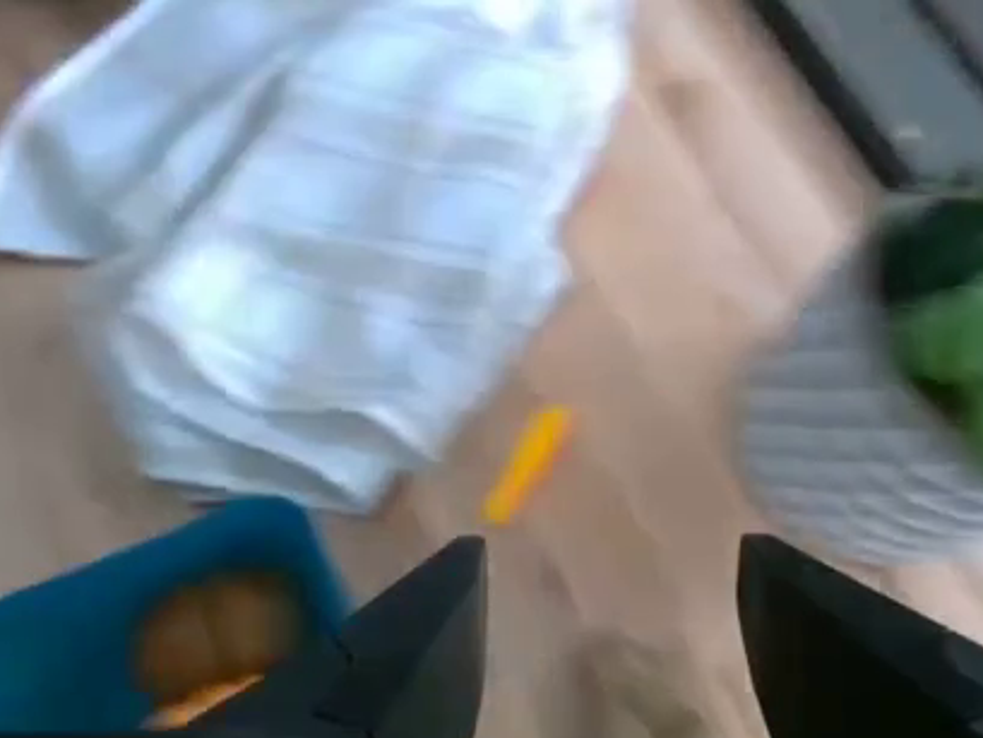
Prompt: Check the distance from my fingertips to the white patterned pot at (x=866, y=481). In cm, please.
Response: about 21.7 centimetres

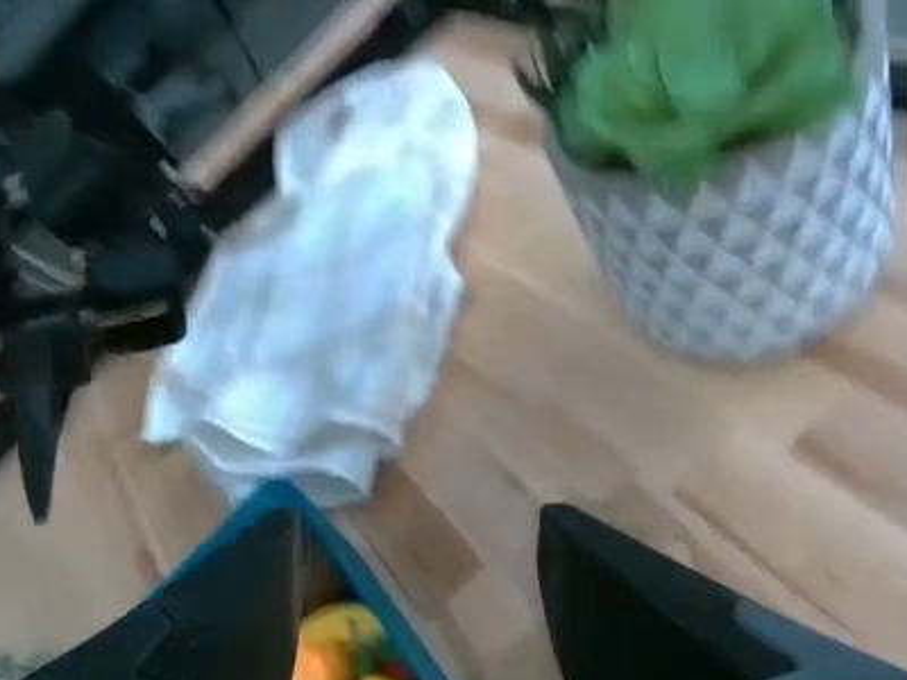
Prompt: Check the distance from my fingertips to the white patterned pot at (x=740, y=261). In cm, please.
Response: about 25.2 centimetres

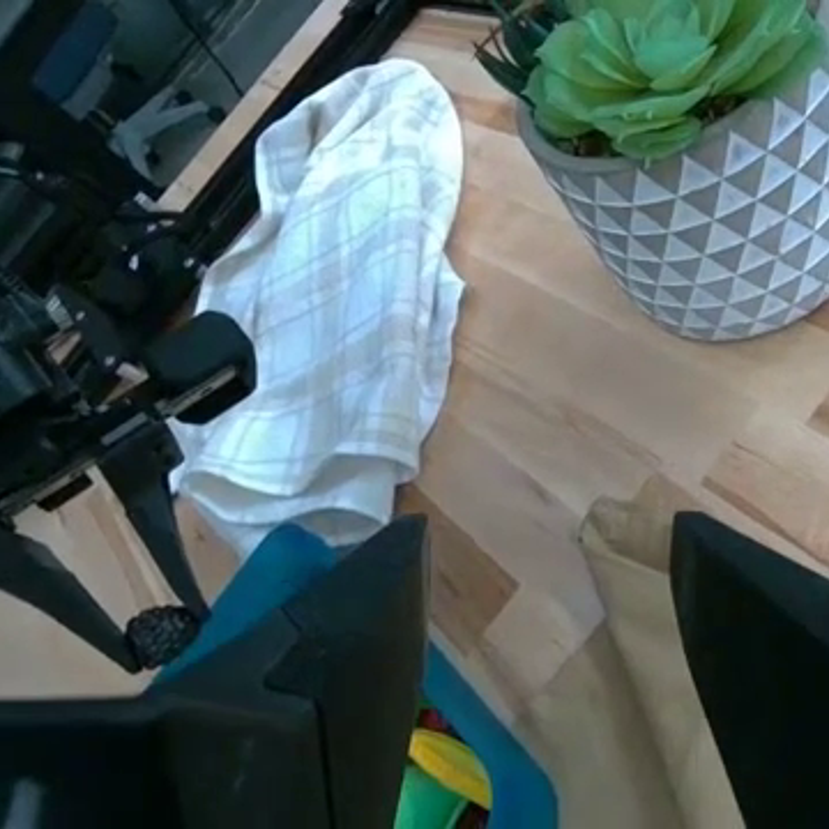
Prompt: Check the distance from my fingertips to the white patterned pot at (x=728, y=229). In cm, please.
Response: about 21.5 centimetres

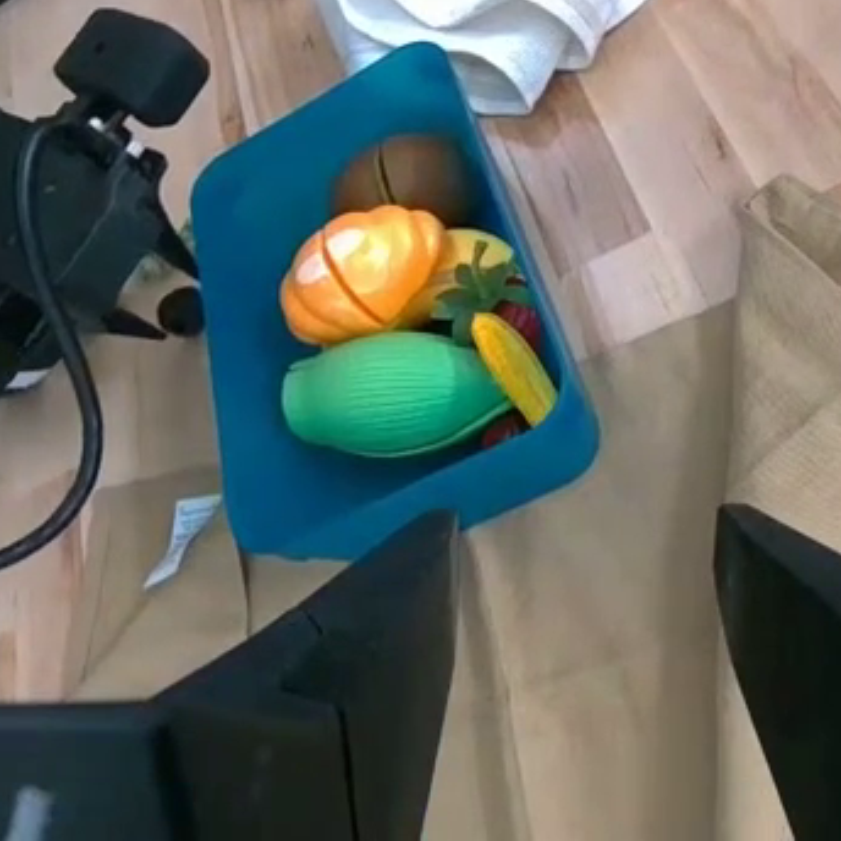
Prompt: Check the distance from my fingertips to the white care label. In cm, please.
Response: about 29.7 centimetres

